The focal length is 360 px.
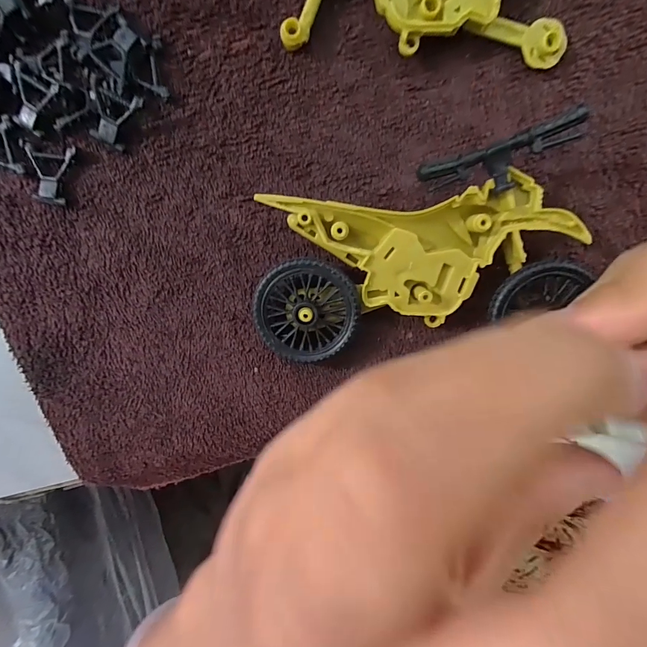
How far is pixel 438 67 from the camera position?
0.127 meters

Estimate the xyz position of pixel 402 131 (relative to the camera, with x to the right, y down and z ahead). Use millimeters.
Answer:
(28, -69, 130)

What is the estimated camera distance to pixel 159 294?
139 mm

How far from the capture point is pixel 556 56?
123 millimetres

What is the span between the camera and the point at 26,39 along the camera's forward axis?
0.123 meters

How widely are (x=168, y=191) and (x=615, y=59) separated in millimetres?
162

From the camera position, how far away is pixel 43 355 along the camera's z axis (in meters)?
0.141

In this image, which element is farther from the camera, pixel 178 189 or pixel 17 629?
pixel 17 629

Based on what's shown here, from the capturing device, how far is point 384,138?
131 millimetres

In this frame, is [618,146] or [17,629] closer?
[618,146]

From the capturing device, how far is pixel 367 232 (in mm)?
131

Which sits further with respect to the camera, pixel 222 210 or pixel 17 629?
pixel 17 629

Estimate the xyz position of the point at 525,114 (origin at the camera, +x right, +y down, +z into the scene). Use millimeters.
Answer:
(72, -74, 130)

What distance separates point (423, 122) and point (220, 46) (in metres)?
0.075

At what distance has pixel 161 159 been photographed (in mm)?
132

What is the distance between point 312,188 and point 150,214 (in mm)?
60

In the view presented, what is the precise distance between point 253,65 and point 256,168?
3.4cm

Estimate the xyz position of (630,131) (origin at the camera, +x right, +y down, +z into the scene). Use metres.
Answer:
(0.109, -0.068, 0.129)

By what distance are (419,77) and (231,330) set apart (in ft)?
0.372

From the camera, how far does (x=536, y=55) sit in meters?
0.123

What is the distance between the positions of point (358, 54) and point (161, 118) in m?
0.073
